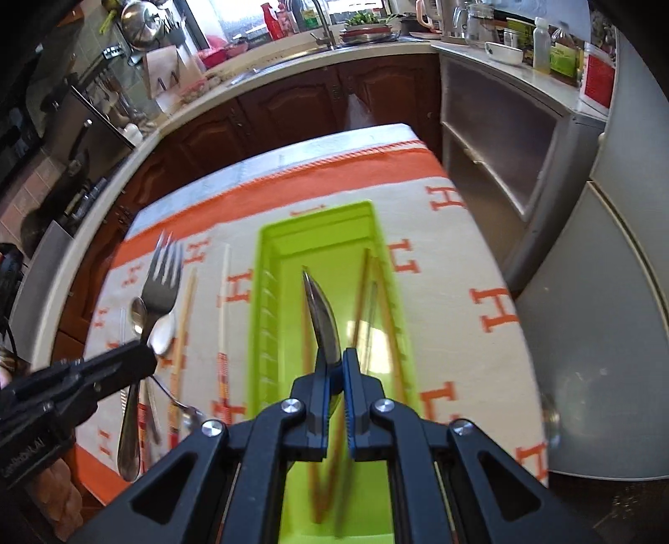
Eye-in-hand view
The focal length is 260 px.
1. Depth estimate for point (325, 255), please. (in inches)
That's 10.6 in.
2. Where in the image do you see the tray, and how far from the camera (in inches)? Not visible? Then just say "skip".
(268, 251), 9.8 in
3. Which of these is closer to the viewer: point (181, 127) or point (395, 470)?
Should be point (395, 470).
